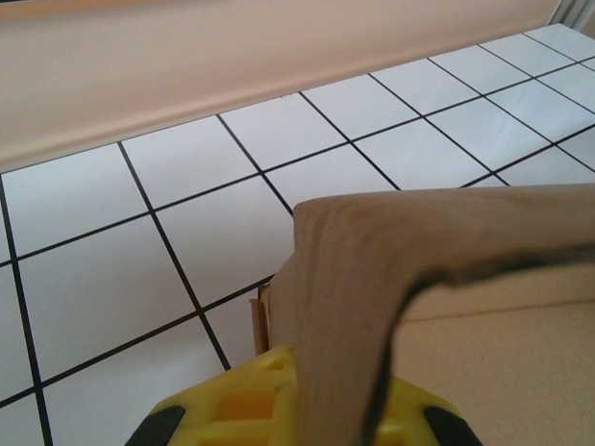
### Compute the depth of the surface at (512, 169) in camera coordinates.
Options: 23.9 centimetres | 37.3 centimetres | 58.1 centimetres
37.3 centimetres

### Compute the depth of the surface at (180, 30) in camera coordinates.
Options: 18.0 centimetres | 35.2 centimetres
35.2 centimetres

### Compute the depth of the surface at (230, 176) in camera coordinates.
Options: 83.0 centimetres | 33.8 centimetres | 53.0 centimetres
33.8 centimetres

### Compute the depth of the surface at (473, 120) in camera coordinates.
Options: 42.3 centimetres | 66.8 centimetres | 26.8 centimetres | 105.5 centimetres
42.3 centimetres

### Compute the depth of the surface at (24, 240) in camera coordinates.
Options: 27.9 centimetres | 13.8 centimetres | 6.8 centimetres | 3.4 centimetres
27.9 centimetres

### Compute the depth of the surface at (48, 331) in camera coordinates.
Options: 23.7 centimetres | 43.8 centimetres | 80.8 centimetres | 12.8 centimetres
23.7 centimetres

